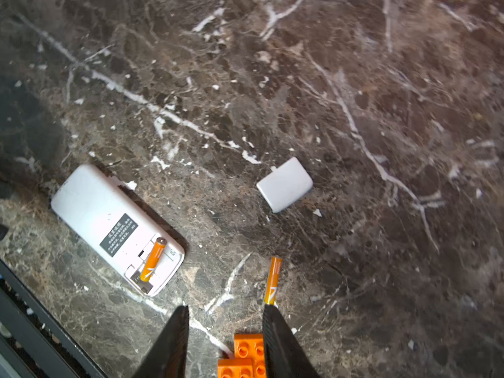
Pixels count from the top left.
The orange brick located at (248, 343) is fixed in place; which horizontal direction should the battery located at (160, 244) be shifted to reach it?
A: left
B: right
B: right
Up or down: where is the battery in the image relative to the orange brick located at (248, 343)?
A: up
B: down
A: up
